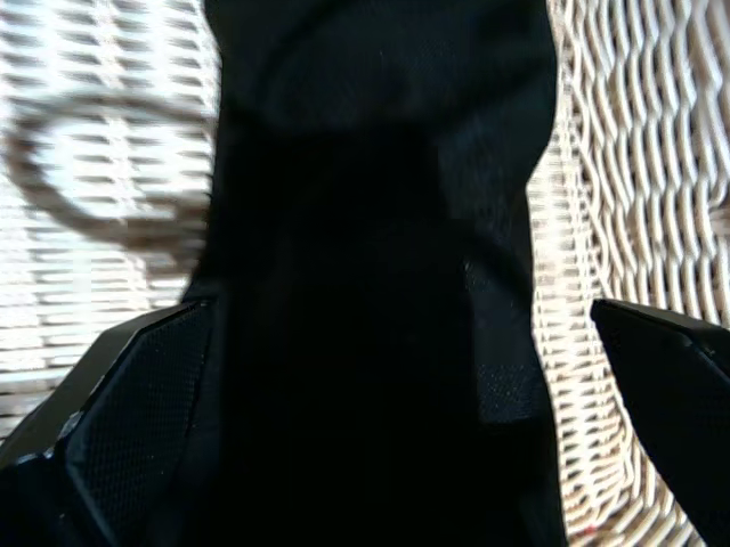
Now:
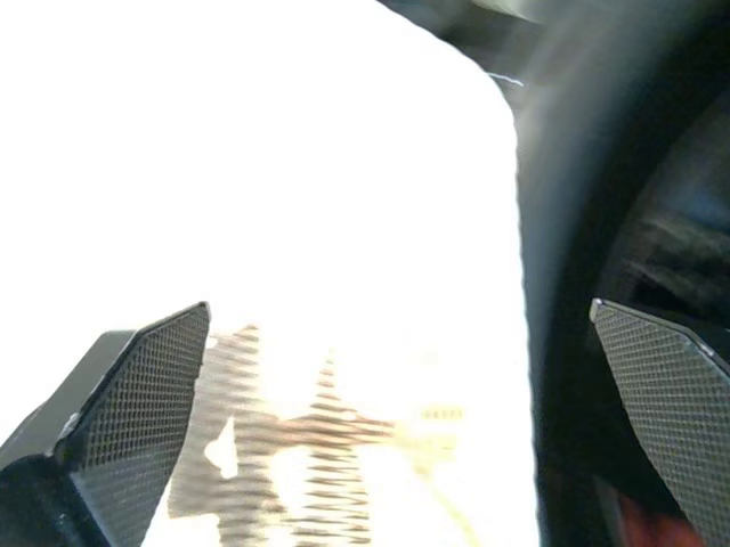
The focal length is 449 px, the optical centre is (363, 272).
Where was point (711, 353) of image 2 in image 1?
on the gripper
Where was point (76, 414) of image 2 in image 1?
on the gripper
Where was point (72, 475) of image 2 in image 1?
on the gripper
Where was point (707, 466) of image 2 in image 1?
on the gripper
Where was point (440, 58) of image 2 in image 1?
out of view
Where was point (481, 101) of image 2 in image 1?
out of view
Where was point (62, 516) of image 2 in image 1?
on the gripper
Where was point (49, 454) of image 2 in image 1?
on the gripper
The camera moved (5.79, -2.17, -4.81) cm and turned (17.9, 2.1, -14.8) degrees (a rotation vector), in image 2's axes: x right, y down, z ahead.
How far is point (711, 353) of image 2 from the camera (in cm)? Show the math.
Match in image 1: it moves with the camera, so can't triangulate
Depth by eye ≈ 7.6 cm
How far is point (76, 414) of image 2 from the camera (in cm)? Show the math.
Match in image 1: it moves with the camera, so can't triangulate
Depth by eye ≈ 6.3 cm
